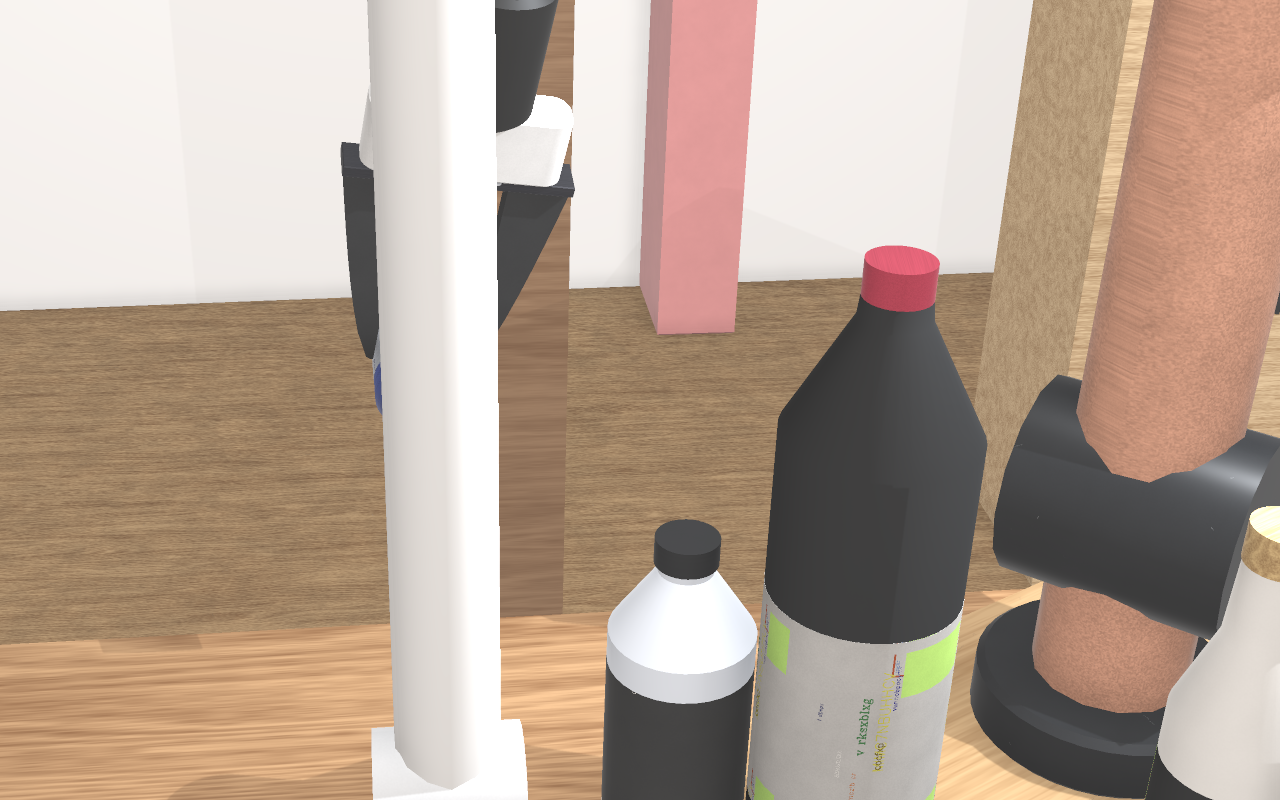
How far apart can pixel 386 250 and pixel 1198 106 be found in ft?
1.260

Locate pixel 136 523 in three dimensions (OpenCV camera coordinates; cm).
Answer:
(-79.5, 19.5, 270.9)

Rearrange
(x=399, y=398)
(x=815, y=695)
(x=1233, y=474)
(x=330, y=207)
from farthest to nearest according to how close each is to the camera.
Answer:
(x=330, y=207) → (x=1233, y=474) → (x=815, y=695) → (x=399, y=398)

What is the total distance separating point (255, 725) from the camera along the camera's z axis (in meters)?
0.900

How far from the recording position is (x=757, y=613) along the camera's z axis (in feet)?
3.305

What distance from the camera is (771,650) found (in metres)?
0.753

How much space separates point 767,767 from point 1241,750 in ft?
0.676

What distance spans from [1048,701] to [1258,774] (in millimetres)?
199

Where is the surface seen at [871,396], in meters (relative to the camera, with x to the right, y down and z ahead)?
(0.092, -0.001, 0.685)

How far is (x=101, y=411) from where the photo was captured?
302.7 cm

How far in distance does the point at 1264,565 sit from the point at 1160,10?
0.251 m

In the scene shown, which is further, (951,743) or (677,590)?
(951,743)

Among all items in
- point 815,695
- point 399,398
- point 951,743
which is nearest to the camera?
point 399,398

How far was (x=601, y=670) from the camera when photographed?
953mm

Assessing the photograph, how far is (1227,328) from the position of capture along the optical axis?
782 mm

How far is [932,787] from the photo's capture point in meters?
0.785

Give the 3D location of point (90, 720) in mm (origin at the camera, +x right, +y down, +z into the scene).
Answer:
(-288, 168, 898)

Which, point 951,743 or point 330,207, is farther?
point 330,207

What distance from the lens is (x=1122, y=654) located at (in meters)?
0.863

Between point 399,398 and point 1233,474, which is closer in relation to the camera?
point 399,398

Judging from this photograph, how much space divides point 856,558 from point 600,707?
0.878ft

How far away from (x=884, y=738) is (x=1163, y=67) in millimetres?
318

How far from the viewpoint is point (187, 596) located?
2.538m
